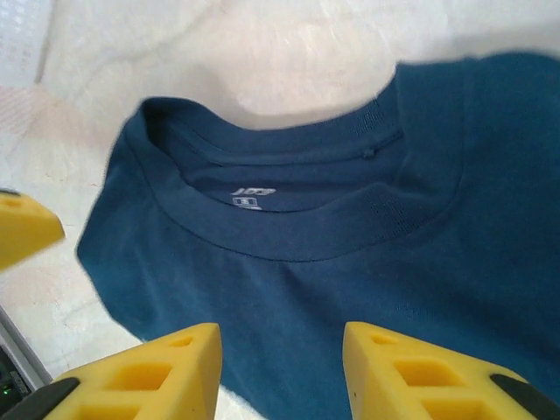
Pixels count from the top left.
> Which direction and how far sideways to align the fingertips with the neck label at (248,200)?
Left: 1.6 cm.
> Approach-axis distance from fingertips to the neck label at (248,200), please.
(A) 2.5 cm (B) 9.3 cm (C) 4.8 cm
B
